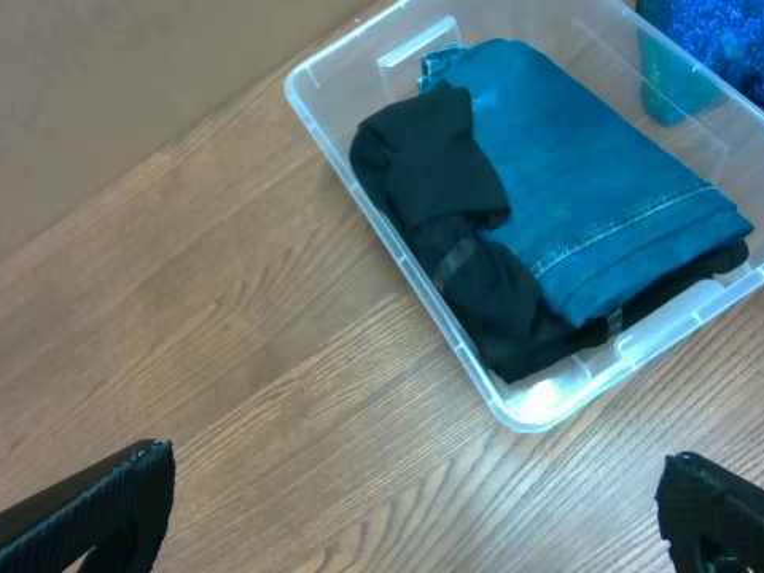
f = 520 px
1. If the gripper moves 0.17m in the direction it points, is it still short of the black garment near (x=420, y=164), or not? Return a boolean.
True
2. How big is the gap between the gripper tips and the jeans near (x=618, y=215) (meters)? Tell me briefly.
My estimate: 0.344m.
